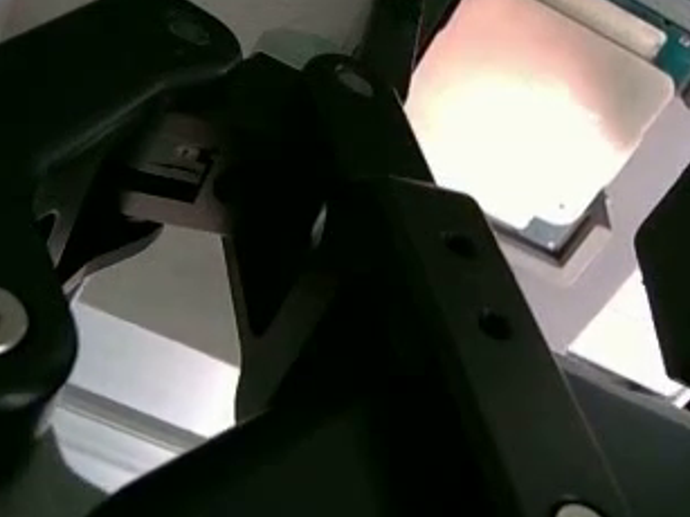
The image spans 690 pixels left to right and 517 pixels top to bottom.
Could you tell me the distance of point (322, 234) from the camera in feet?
0.330

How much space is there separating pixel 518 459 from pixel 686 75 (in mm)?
110

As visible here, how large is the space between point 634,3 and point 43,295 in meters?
0.113

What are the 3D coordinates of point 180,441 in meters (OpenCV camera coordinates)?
(-0.045, 0.050, 0.260)

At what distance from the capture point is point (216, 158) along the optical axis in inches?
4.45

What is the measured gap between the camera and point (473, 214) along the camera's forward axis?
9.5 centimetres

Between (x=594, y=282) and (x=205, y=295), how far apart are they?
91 millimetres

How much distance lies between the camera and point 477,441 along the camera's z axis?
71mm

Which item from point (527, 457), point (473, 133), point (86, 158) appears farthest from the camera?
point (473, 133)

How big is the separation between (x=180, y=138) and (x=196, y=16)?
0.015m

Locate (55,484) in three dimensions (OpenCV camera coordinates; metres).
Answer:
(-0.021, 0.017, 0.071)

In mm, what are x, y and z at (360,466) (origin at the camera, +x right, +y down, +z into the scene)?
(1, 17, 74)

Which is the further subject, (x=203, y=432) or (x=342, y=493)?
(x=203, y=432)

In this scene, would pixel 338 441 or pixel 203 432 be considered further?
pixel 203 432

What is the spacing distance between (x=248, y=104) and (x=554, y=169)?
2.87 inches

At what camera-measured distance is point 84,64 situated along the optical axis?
9.8 cm

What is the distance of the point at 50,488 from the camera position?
0.233 ft

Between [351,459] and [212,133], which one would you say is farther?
[212,133]

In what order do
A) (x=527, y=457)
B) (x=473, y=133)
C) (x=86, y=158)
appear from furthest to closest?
(x=473, y=133) > (x=86, y=158) > (x=527, y=457)

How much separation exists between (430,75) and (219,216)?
0.056 metres

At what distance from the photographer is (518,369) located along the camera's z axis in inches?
3.09

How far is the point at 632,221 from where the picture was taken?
0.616 feet

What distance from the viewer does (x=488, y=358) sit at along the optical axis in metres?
0.078
